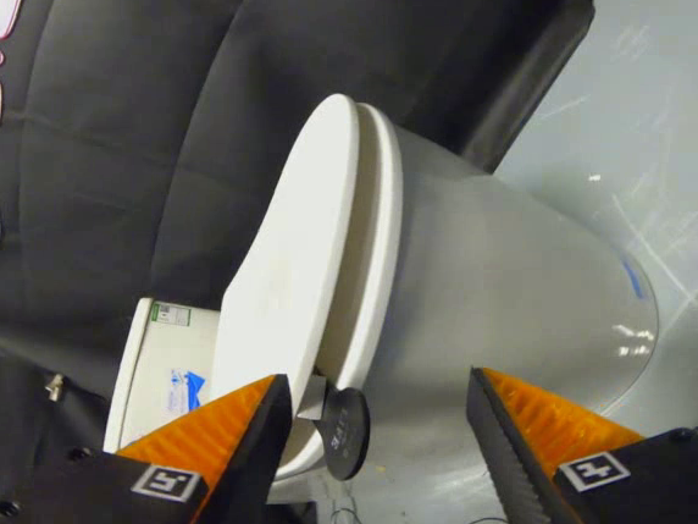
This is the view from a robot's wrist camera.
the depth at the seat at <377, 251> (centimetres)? 18.0
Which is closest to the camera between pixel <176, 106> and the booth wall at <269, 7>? booth wall at <269, 7>
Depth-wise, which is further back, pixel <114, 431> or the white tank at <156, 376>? white tank at <156, 376>
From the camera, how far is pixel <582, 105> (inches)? 20.2
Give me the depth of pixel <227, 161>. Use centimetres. 70.3
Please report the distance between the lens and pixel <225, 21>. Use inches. 20.4
